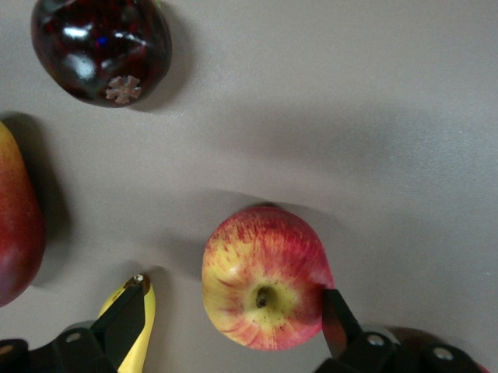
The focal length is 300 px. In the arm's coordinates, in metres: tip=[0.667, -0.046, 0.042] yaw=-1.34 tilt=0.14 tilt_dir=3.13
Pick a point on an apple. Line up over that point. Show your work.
Apple: pixel (264, 287)
Where the gripper would land: (232, 303)
Gap right in the picture ≈ 0.017 m
Gap up in the picture ≈ 0.017 m
Picture right, in the arm's axes = (cos(yaw), sin(yaw)) = (cos(-1.34), sin(-1.34)) = (0.229, -0.973)
Picture up, in the arm's axes = (-sin(yaw), cos(yaw)) = (0.973, 0.229)
Move = gap right × picture right + gap up × picture up = 0.017 × (0.229, -0.973) + 0.017 × (0.973, 0.229) = (0.020, -0.013) m
Target = tip + move = (0.667, -0.046) + (0.020, -0.013) = (0.687, -0.059) m
Length of the move = √(0.020² + (-0.013)²) = 0.024 m
Already lined up (within 0.02 m)? 0.024 ≥ 0.02, so no
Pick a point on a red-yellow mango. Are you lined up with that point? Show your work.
Red-yellow mango: pixel (14, 232)
Where the gripper would land: (232, 303)
Gap right in the picture ≈ -0.122 m
Gap up in the picture ≈ 0.040 m
Picture right, in the arm's axes = (cos(yaw), sin(yaw)) = (cos(-1.34), sin(-1.34)) = (0.229, -0.973)
Picture up, in the arm's axes = (-sin(yaw), cos(yaw)) = (0.973, 0.229)
Move = gap right × picture right + gap up × picture up = -0.122 × (0.229, -0.973) + 0.040 × (0.973, 0.229) = (0.011, 0.128) m
Target = tip + move = (0.667, -0.046) + (0.011, 0.128) = (0.678, 0.082) m
Length of the move = √(0.011² + 0.128²) = 0.128 m
Lined up (within 0.02 m)? 0.128 ≥ 0.02, so no
